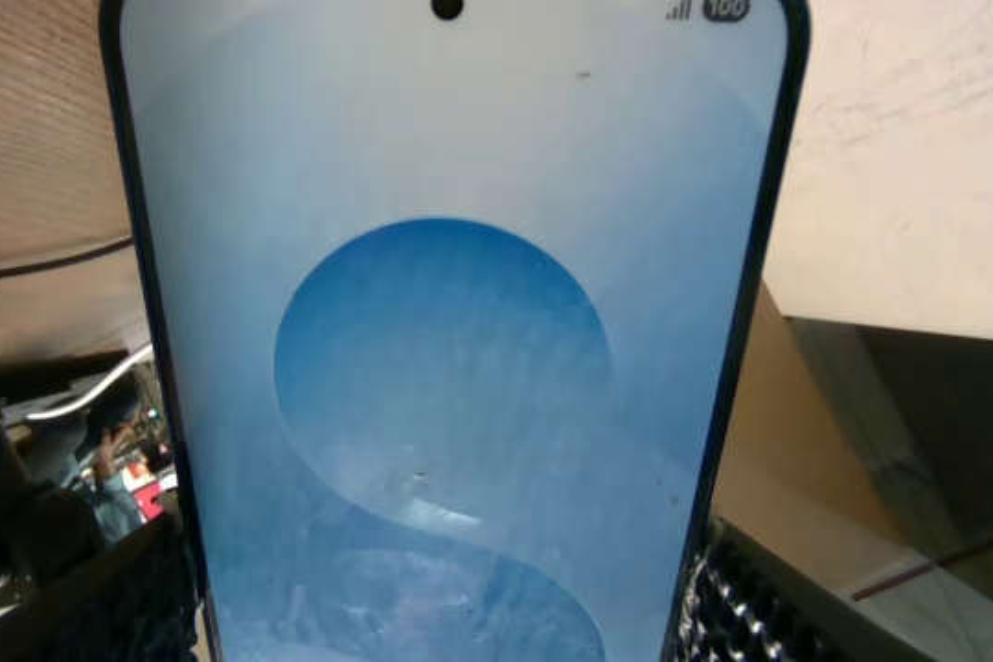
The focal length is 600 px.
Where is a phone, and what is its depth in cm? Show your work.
Location: (453, 182)
Opposite edges: (153, 331), (747, 331)
Size in pixels = 747 - 153 = 594 px
Real size ≈ 7.6 cm
Distance = focal length × real size / size in pixels = 600 × 7.6 / 594 = 7.7 cm
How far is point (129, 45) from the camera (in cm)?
6.6
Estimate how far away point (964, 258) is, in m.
0.494
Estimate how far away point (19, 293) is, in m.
0.337
